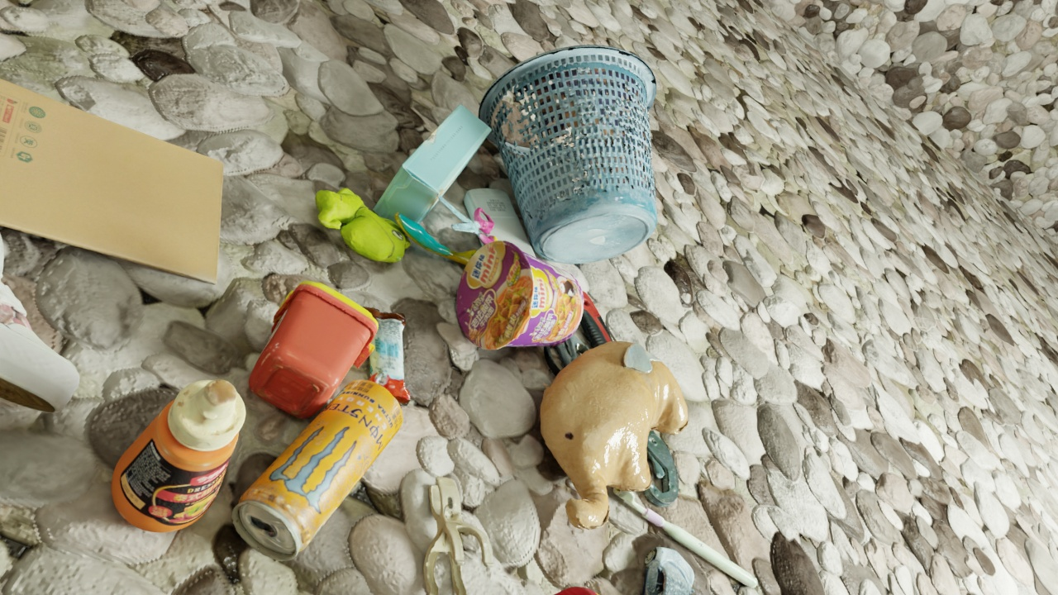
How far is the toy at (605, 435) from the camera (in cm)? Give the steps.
Edges: (601, 344), (601, 525)
True span ≈ 18.0 cm
Apparent span = 525 - 344 = 181 px
Focal length ≈ 760 px
Distance from the camera = focal length * true span / apparent span = 760 * 18.0 / 181 = 75.6 cm
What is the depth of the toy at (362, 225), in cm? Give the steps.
Edges: (316, 193), (401, 259)
True span ≈ 10.9 cm
Apparent span = sqrt((401 - 316)^2 + (259 - 193)^2) = 108 px
Distance from the camera = focal length * true span / apparent span = 760 * 10.9 / 108 = 76.7 cm
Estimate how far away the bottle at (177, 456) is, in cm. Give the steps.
Edges: (241, 396), (128, 523)
True span ≈ 10.7 cm
Apparent span = sqrt((241 - 128)^2 + (523 - 396)^2) = 170 px
Distance from the camera = focal length * true span / apparent span = 760 * 10.7 / 170 = 47.8 cm
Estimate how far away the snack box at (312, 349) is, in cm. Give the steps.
Edges: (345, 296), (277, 408)
True span ≈ 10.6 cm
Apparent span = sqrt((345 - 277)^2 + (408 - 296)^2) = 131 px
Distance from the camera = focal length * true span / apparent span = 760 * 10.6 / 131 = 61.5 cm
